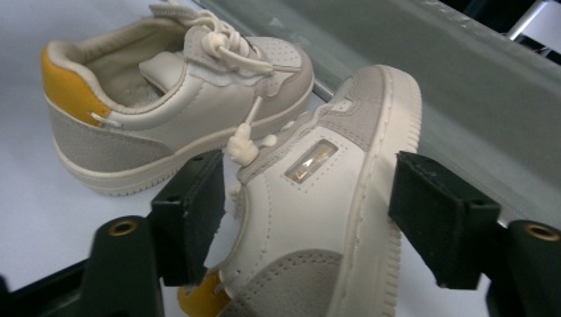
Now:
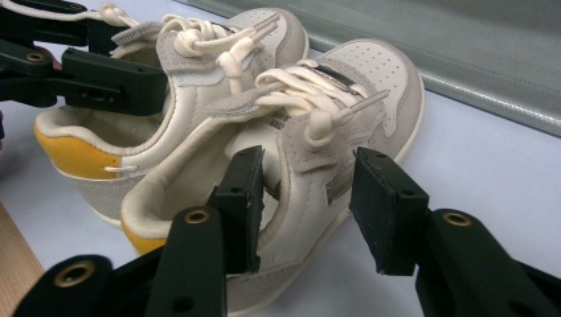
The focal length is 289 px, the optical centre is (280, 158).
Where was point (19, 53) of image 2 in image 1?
moved
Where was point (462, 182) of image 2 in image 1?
hidden
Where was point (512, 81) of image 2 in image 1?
[447, 162]
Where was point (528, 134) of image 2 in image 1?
hidden
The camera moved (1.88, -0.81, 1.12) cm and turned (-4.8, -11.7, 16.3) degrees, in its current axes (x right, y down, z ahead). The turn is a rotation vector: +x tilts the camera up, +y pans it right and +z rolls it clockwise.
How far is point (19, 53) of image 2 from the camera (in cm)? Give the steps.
Match in image 1: it moved, so can't triangulate
Estimated depth ≈ 10.7 cm
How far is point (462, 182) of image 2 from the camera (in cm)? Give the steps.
Match in image 1: hidden, so can't triangulate
Estimated depth ≈ 14.2 cm
